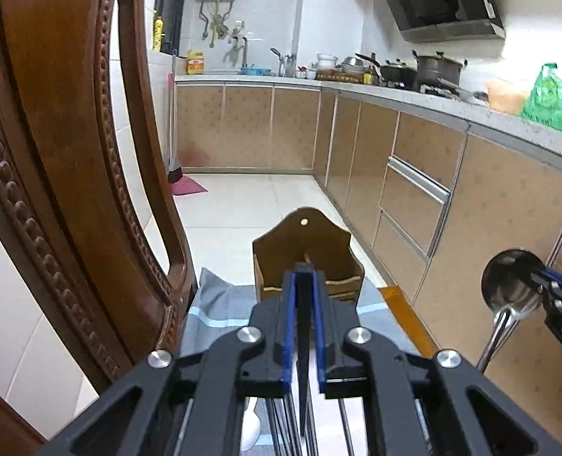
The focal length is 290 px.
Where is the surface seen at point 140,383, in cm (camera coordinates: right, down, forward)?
(-3.7, 4.1, 6.1)

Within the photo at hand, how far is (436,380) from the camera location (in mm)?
62

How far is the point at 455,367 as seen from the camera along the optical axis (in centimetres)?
6.2

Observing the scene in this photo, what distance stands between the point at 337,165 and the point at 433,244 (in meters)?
1.041

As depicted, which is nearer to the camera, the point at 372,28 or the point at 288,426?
the point at 288,426

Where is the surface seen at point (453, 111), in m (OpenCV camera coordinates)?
(0.512, -0.341, 0.702)

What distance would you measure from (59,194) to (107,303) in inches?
3.98

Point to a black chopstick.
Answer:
(304,358)

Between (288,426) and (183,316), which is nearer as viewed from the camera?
(288,426)

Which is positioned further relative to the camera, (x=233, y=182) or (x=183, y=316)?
(x=233, y=182)

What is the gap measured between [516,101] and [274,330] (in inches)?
41.03

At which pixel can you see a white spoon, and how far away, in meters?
[249, 426], 0.295 meters

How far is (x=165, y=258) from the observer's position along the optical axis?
1.274 meters

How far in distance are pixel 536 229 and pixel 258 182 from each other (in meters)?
1.930

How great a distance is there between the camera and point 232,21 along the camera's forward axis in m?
2.090

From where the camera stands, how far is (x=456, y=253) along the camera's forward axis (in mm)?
759

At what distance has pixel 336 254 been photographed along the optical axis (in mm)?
426

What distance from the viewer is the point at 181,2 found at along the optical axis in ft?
6.158

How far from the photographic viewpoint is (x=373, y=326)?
446 millimetres

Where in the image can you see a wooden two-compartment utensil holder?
(307, 264)
